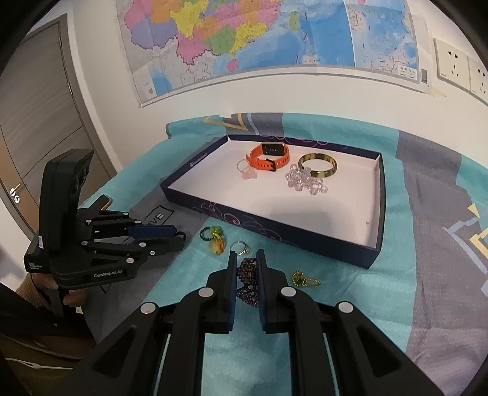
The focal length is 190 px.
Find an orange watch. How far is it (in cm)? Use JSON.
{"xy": [265, 149], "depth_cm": 32.0}
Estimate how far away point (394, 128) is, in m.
0.26
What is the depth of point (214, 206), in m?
0.21
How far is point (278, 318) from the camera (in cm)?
6.7
